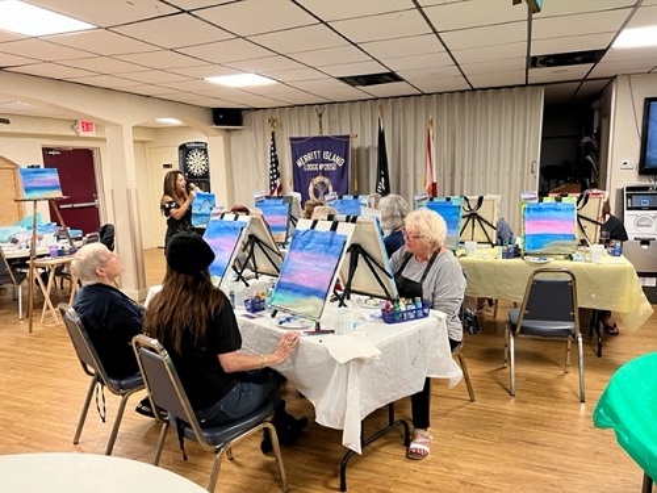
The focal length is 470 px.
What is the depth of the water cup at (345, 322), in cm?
221.0
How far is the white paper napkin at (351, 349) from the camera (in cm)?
202.3
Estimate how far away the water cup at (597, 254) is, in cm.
359.6
